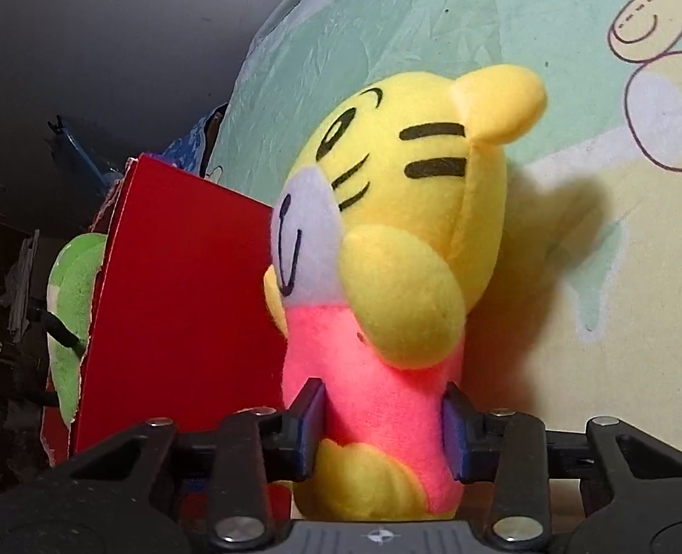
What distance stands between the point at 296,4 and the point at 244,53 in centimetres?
18.8

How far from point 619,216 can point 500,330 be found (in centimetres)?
6.5

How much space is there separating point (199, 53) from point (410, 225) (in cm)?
70.3

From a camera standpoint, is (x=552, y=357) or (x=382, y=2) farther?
(x=382, y=2)

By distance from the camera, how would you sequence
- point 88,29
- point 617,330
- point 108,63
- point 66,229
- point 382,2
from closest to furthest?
point 617,330, point 382,2, point 88,29, point 108,63, point 66,229

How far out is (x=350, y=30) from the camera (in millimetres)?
372

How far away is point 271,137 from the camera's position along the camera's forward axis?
0.43 m

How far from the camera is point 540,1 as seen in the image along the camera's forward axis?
20.7cm

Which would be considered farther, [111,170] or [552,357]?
[111,170]

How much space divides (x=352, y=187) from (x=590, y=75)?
0.13m

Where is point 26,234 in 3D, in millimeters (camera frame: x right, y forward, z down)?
(-1761, 2221, -234)

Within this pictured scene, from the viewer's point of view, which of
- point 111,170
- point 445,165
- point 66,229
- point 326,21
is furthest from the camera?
point 66,229

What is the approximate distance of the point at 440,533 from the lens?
0.184 ft

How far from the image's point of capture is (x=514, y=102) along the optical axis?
4.49 inches

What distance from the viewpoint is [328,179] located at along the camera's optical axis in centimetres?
13.4

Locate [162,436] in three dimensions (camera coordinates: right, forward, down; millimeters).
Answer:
(-35, 83, 30)

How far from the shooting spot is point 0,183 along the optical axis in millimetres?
1466

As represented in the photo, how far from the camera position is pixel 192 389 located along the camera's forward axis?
238mm

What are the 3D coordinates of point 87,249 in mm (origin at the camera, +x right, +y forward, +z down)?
(-146, 246, -16)

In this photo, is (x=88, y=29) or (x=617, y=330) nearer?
(x=617, y=330)

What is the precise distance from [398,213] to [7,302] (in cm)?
152.7

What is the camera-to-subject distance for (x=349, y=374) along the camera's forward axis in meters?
0.12

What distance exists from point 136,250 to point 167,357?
58 mm
